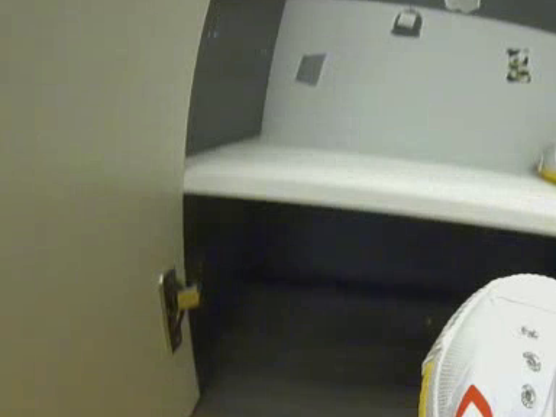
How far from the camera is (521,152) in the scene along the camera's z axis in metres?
0.50

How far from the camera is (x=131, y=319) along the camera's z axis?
0.820 ft

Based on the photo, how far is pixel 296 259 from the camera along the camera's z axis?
573 mm

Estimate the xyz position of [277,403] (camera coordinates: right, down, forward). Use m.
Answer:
(-0.009, 0.169, 0.335)

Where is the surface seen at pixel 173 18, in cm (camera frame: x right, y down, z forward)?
(-7.0, -12.2, 24.1)

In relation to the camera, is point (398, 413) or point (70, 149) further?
point (398, 413)

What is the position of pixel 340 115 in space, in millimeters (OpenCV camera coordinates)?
(68, -126, 539)

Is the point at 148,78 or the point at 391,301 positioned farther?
the point at 391,301

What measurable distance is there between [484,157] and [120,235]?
434 mm

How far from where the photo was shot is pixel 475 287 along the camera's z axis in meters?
0.53

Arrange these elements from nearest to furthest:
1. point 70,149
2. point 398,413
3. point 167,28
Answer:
point 70,149
point 167,28
point 398,413

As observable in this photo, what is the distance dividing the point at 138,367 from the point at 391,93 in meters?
0.42

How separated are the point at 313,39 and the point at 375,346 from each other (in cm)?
39.4

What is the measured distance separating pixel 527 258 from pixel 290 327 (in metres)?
0.31

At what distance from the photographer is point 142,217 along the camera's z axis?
26.0cm

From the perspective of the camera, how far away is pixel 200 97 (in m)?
0.35

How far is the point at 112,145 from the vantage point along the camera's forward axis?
22.0 centimetres

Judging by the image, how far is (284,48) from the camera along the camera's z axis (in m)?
0.53

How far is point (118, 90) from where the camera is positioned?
214 millimetres

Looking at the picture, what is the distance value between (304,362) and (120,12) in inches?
13.46

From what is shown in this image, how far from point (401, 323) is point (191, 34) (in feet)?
1.24

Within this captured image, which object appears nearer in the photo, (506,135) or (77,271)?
(77,271)

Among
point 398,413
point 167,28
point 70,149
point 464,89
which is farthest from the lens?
point 464,89
